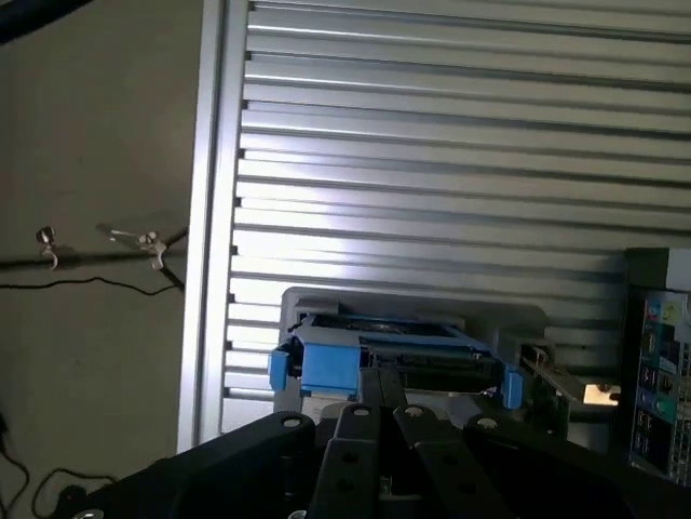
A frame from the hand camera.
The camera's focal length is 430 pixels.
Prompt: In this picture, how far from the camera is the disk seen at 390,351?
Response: 20.5 centimetres

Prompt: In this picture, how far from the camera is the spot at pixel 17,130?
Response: 130.4 centimetres

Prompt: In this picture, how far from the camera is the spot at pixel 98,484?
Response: 129.6 centimetres

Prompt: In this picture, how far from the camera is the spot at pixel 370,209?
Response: 35.2 centimetres

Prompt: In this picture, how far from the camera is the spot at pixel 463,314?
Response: 35.3 centimetres

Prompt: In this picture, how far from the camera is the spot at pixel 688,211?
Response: 34.8 centimetres

